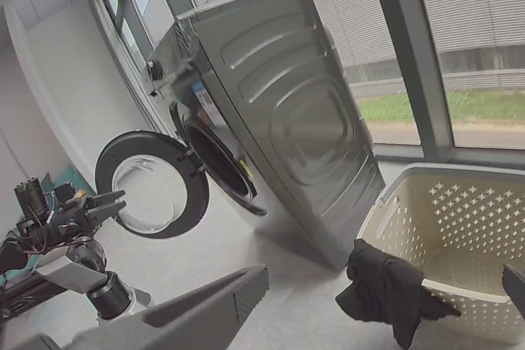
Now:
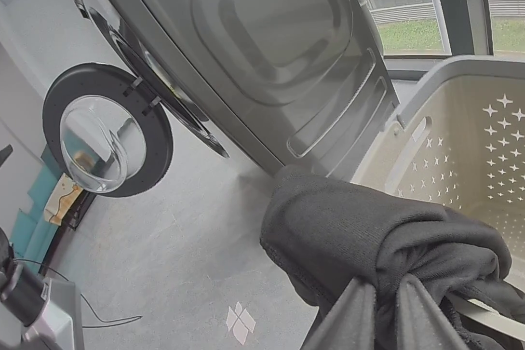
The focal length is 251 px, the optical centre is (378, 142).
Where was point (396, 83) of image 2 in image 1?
[381, 165]
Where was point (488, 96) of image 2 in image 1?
[430, 184]
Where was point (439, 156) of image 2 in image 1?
[406, 218]
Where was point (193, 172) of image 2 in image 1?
[210, 225]
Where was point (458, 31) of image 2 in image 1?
[424, 132]
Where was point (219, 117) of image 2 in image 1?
[280, 193]
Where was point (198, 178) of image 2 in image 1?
[215, 230]
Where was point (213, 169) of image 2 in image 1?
[230, 224]
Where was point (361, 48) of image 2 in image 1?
[359, 146]
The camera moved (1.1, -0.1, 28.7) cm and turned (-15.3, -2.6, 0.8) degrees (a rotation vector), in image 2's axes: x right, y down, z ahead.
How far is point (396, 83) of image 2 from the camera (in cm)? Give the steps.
In image 1: (381, 165)
Lens distortion: small
Corrected for the turn = (381, 165) rotated by (15.3, 2.6, -0.8) degrees = (392, 97)
Shift in y = 97 - 83 = 14 px
Pixels from centre = 97 - 142 = -45 px
Depth = (focal length · move down - pixels from centre · move ahead) / shift = (251 · (-0.1) - (-45) · 28.7) / 14 = (-25.1 - (-1291.5)) / 14 = 1266.4 / 14 = 90.5 cm
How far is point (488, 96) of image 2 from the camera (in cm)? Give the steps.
In image 1: (430, 184)
Lens distortion: too large to triangulate
Depth by eye ≈ 31.4 cm
